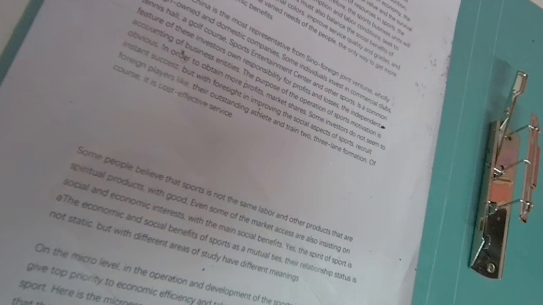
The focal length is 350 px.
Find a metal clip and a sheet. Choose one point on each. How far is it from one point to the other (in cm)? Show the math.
Metal clip: at (503, 159), depth ≈ 24.7 cm
Sheet: at (192, 174), depth ≈ 16.2 cm
Offset in the image plane ≈ 19.1 cm
Depth offset = 24.7 - 16.2 = 8.5 cm
Distance = sqrt(offset in the image plane^2 + depth offset^2) = sqrt(19.1^2 + 8.5^2) = 20.9 cm
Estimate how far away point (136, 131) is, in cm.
15.5
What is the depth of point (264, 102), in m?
0.180
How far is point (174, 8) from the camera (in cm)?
16.7
